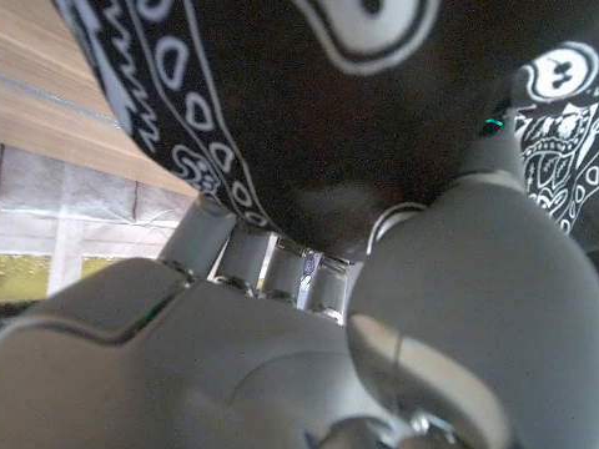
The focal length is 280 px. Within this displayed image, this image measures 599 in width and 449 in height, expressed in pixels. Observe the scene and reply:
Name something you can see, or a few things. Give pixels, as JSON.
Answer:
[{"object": "bandana", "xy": [317, 114]}]

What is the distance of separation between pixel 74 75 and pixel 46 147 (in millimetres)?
275

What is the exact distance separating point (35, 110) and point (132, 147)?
0.095 metres

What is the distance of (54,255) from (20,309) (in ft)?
0.281

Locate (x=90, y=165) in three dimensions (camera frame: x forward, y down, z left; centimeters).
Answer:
(49.6, -9.4, 35.9)

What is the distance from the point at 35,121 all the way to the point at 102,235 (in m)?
0.235

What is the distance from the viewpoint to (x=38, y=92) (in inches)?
10.54

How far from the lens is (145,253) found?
0.566m

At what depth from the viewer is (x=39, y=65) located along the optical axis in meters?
0.225

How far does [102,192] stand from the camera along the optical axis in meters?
0.528

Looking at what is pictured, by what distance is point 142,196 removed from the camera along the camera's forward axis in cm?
57.5

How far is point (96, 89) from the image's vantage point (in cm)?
24.9

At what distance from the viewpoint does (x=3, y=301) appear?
0.430m

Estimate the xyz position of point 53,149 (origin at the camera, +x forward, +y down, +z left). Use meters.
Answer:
(0.430, -0.103, 0.365)

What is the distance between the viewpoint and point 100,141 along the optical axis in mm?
372
